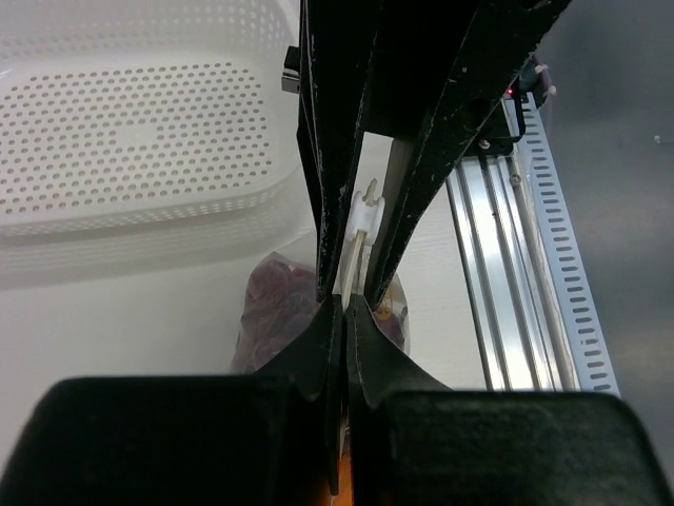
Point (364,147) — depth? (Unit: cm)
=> 45.0
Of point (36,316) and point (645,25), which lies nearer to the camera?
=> point (36,316)
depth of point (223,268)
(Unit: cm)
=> 39.8
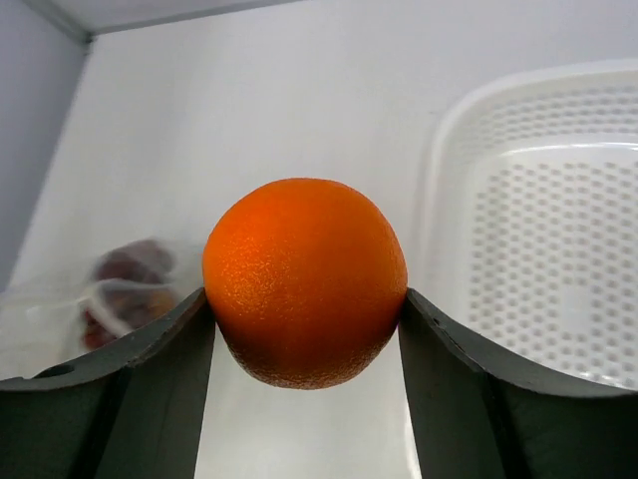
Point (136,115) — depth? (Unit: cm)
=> 60.8
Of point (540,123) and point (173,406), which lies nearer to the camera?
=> point (173,406)
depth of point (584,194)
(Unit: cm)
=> 34.2
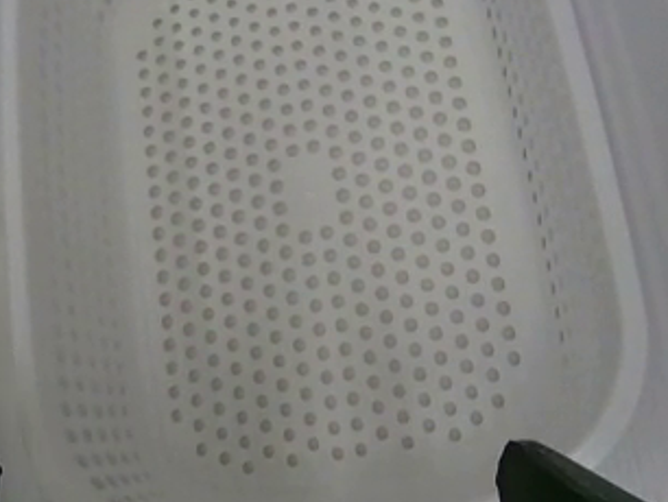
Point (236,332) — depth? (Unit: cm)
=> 41.2
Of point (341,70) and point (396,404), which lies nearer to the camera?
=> point (396,404)
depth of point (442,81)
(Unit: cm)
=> 44.1
